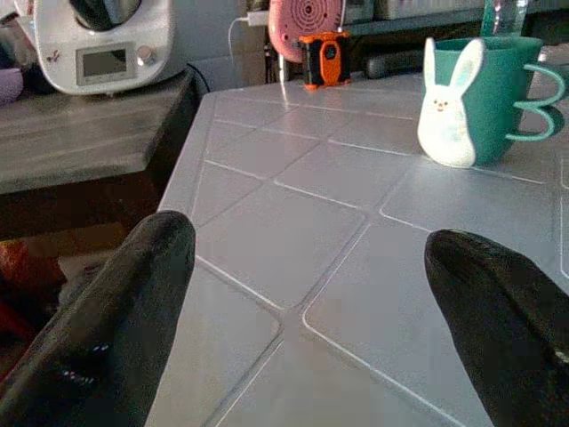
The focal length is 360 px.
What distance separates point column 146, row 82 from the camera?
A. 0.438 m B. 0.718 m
B
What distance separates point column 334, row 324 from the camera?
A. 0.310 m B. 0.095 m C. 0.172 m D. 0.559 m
C
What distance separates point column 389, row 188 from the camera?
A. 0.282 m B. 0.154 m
A
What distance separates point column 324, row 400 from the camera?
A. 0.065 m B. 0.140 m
B
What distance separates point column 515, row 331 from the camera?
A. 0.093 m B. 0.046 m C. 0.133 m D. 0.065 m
D
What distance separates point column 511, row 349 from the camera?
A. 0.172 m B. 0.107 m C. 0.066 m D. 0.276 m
C
